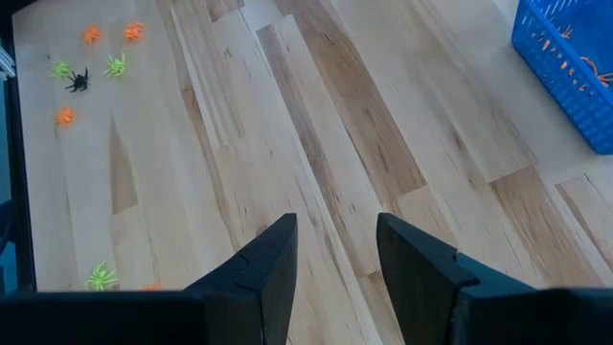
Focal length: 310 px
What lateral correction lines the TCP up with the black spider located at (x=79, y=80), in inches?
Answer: Roughly 11.8 inches to the left for the black spider located at (x=79, y=80).
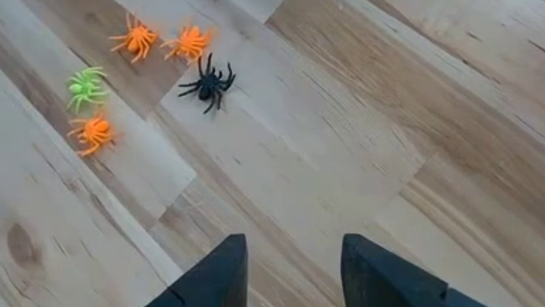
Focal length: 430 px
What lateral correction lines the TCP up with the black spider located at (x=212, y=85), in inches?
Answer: Roughly 1.5 inches to the left for the black spider located at (x=212, y=85).
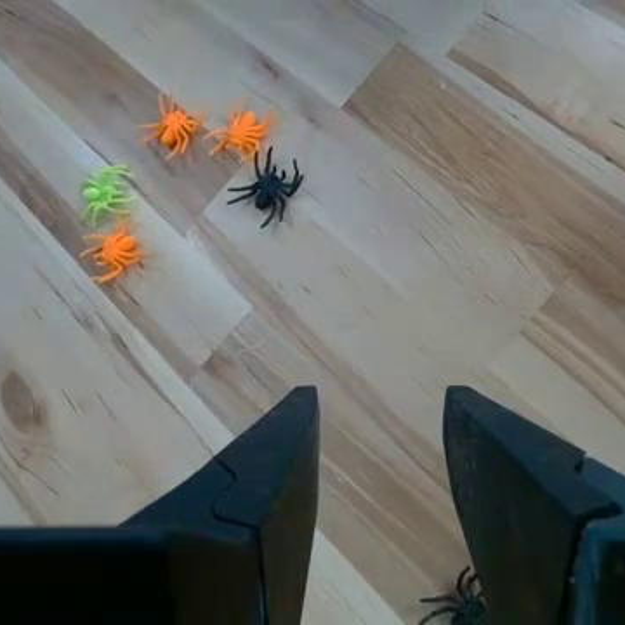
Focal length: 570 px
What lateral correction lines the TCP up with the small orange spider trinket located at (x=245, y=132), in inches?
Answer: Roughly 2.0 inches to the left for the small orange spider trinket located at (x=245, y=132).
